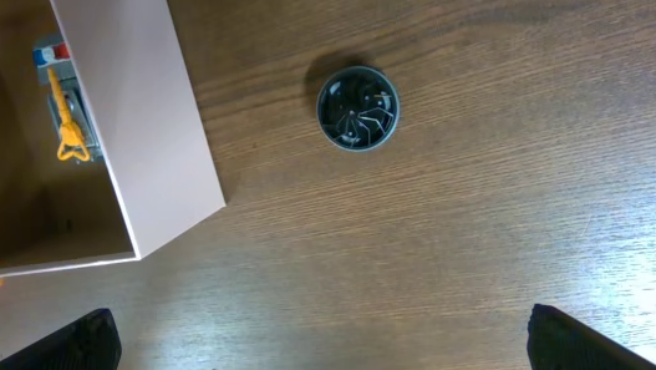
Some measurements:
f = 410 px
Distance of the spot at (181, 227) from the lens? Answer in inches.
roughly 10.9 inches
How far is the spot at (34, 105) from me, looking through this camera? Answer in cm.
roughly 34.3 centimetres
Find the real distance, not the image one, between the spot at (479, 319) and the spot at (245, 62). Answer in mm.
roughly 253 millimetres
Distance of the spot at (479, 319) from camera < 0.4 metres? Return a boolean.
true
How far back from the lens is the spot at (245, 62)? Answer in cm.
roughly 29.0 centimetres
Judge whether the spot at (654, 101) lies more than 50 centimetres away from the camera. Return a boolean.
false
